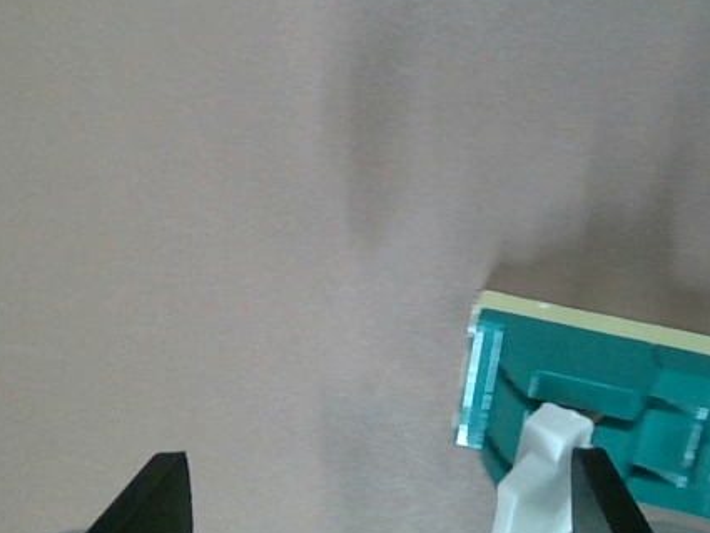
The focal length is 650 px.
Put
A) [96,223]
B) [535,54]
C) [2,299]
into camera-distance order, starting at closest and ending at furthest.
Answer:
[535,54], [96,223], [2,299]

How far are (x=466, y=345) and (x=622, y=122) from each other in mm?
85

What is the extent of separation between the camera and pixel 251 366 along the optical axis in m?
0.239

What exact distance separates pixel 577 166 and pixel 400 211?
0.057 metres

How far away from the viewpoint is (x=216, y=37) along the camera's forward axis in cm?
20.8

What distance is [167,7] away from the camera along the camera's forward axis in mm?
210

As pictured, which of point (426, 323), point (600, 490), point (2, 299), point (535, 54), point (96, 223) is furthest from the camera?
point (2, 299)

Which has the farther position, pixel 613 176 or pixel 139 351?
pixel 139 351

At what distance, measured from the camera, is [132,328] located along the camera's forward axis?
0.822 ft

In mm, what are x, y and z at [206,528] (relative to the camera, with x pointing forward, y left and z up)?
(267, 57, -102)

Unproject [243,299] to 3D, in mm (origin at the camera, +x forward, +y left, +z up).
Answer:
(232, 38, -11)

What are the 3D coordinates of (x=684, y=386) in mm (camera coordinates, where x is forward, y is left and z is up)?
(158, -83, -31)

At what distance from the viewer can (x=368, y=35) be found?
192mm

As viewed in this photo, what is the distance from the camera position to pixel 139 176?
0.231m

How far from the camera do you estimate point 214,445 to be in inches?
9.99

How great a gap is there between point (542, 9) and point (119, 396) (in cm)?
20.7

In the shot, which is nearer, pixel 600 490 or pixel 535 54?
pixel 600 490

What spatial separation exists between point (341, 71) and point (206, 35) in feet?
0.153

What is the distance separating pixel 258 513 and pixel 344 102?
0.159 m

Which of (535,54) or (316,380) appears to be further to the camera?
(316,380)

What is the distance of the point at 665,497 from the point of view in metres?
0.165

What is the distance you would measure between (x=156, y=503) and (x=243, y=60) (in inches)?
5.22

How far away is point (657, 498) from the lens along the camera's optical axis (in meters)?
0.166
